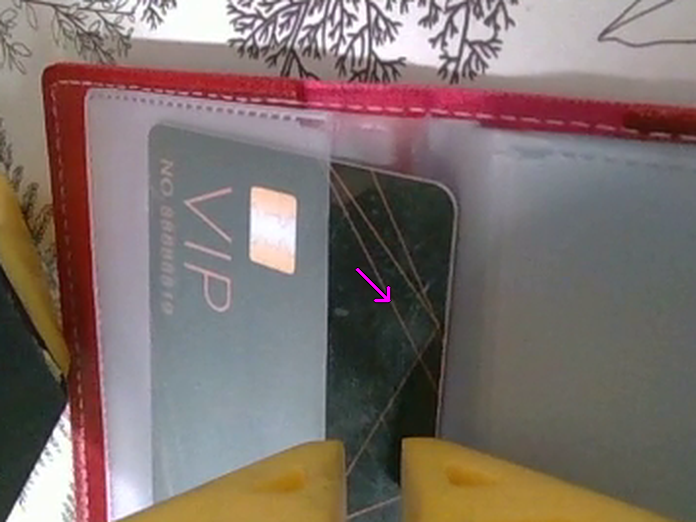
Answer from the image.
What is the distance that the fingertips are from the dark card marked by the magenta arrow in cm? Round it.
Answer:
It's 2 centimetres.
